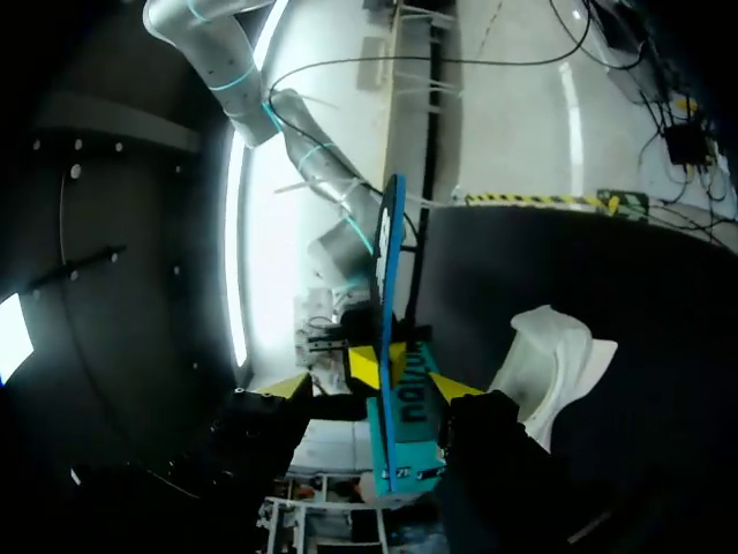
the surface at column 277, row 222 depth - 2.9 meters.
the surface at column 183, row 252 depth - 2.5 meters.
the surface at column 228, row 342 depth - 3.0 meters.
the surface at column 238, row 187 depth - 2.4 meters.
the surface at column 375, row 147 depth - 2.7 meters.
